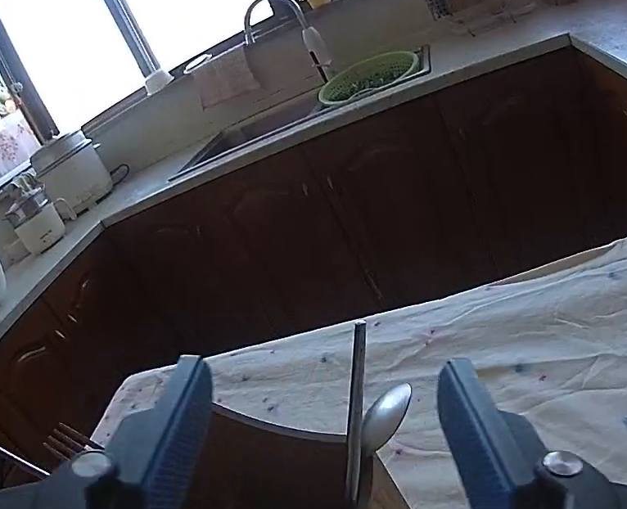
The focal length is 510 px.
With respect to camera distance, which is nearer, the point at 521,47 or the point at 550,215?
the point at 521,47

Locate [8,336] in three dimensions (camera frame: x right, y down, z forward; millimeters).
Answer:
(-767, 213, 1093)

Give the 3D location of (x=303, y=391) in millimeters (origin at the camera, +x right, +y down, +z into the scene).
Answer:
(-10, 131, 471)

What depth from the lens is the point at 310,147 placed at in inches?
48.91

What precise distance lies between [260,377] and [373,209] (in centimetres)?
84.4

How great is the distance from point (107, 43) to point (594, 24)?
190.1 cm

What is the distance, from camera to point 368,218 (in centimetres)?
131.6

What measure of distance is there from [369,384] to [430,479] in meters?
0.13

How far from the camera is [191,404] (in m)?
0.10

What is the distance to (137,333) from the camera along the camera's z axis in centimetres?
151.9

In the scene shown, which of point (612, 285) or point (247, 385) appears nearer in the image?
point (612, 285)

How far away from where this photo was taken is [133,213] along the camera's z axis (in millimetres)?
1455

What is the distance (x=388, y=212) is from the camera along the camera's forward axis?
4.252 feet

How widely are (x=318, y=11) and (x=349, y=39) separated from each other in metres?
0.15

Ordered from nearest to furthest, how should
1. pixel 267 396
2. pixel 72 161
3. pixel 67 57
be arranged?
pixel 267 396 → pixel 72 161 → pixel 67 57

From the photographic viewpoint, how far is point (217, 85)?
1.76 meters

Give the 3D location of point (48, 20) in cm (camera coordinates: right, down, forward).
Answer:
(-123.8, -107.8, 192.7)

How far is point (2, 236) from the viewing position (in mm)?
1638

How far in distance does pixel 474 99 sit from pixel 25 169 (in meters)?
1.88

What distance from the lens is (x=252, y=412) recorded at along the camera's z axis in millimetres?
480

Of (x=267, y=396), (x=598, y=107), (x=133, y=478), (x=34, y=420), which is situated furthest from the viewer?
(x=34, y=420)

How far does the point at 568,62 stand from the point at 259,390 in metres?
0.98
